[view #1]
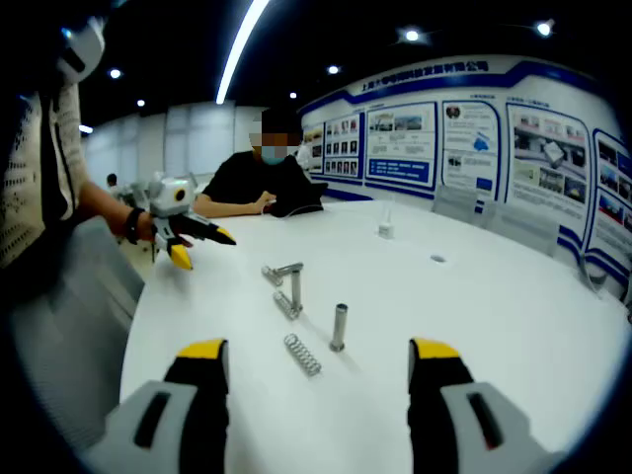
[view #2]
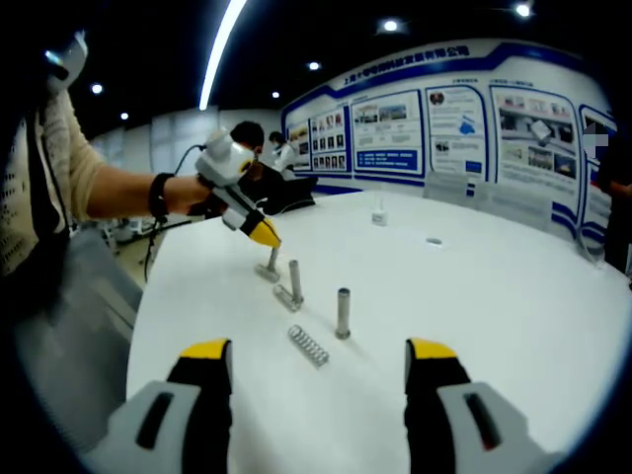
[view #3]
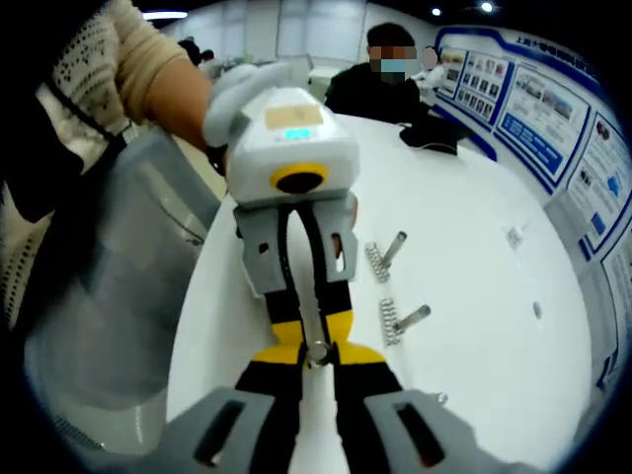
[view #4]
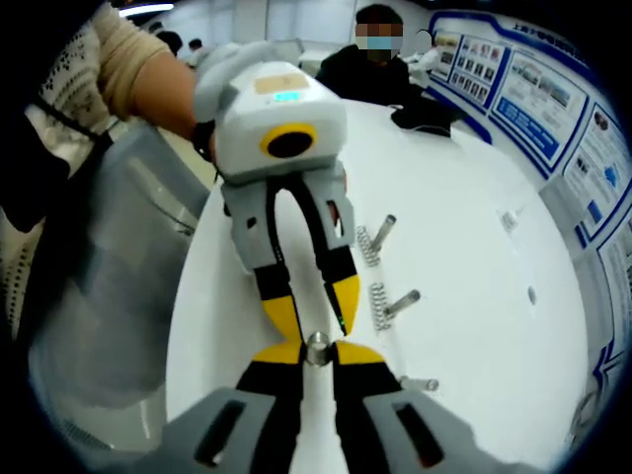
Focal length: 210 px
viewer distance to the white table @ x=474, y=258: 26.8 cm.
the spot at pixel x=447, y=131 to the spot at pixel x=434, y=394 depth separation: 35.6 cm.
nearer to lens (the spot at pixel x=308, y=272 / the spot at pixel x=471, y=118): The spot at pixel x=308, y=272.
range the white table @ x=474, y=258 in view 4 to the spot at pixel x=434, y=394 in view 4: 21.8 cm.
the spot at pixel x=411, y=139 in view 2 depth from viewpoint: 195.0 cm.
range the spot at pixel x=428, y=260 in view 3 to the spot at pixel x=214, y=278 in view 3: 28.0 cm.
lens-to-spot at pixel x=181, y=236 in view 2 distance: 56.9 cm.
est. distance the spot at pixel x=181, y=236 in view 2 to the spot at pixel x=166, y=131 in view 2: 416.3 cm.
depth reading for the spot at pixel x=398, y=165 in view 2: 222.5 cm.
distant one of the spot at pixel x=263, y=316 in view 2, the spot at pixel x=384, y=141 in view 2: The spot at pixel x=384, y=141 in view 2.
